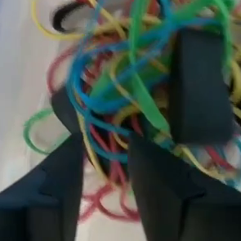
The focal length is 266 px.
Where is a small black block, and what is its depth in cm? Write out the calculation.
Location: (200, 83)
Edges: (200, 32), (200, 143)
Size in pixels = 143 - 32 = 111 px
Real size ≈ 4.1 cm
Distance = focal length * real size / size in pixels = 266 * 4.1 / 111 = 9.8 cm
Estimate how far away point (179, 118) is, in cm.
9.2
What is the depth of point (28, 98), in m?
0.161
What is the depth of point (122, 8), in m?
0.126
